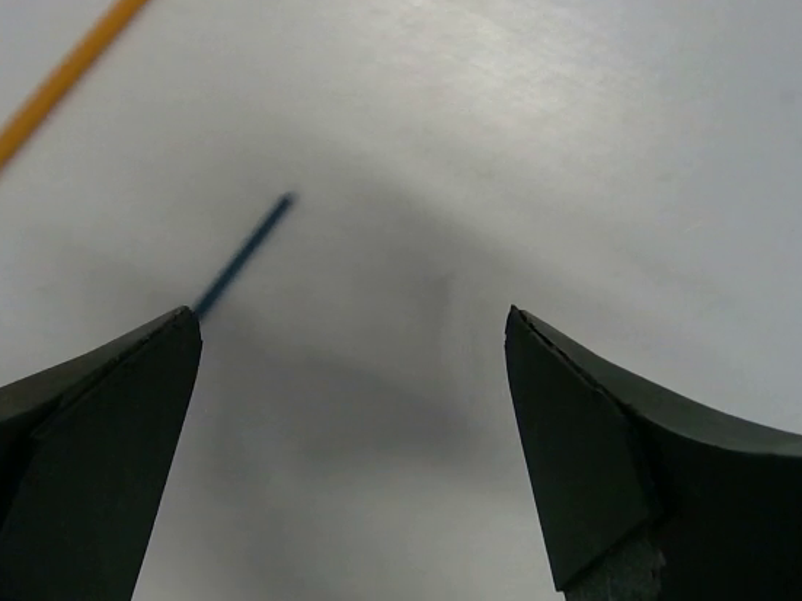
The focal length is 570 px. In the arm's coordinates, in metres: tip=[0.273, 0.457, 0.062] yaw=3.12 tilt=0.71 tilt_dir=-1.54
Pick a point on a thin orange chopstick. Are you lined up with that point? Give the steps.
Thin orange chopstick: pixel (31, 114)
Going straight down, the gripper lands at: (363, 284)
Error right in the image: about -0.109 m
Error up in the image: about 0.056 m
Image right, in the arm's axes = (cos(yaw), sin(yaw)) = (cos(3.12), sin(3.12)) = (-1.000, 0.022)
Image up, in the arm's axes = (-sin(yaw), cos(yaw)) = (-0.022, -1.000)
Move = error right * image right + error up * image up = -0.109 * (-1.000, 0.022) + 0.056 * (-0.022, -1.000) = (0.108, -0.058) m
New position = tip + move = (0.273, 0.457) + (0.108, -0.058) = (0.381, 0.399) m
Length of the move = sqrt(0.108^2 + (-0.058)^2) = 0.123 m
Lined up (within 0.02 m)? 0.123 >= 0.02, so no
